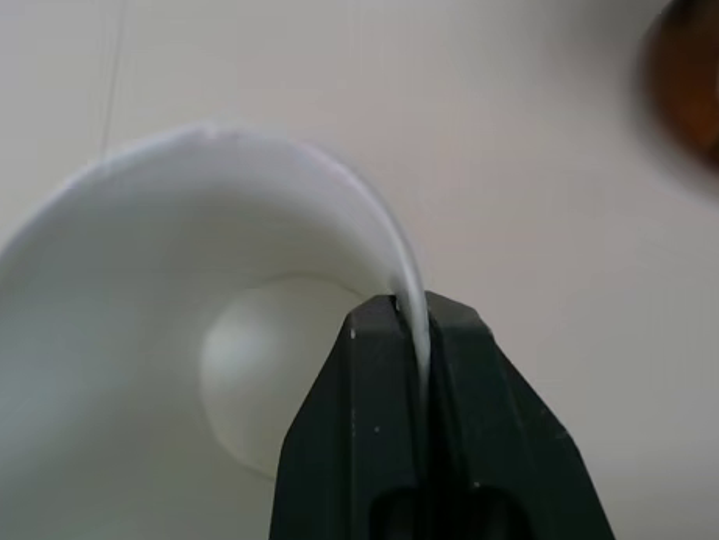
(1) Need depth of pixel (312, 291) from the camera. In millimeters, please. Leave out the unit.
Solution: 144
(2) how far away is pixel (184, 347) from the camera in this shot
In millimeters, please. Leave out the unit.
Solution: 140
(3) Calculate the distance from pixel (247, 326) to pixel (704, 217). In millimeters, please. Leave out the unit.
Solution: 164
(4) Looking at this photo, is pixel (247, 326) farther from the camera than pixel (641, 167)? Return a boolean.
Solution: False
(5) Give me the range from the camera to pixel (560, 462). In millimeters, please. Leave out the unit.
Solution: 62
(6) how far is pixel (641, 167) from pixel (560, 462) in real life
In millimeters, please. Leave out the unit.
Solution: 192
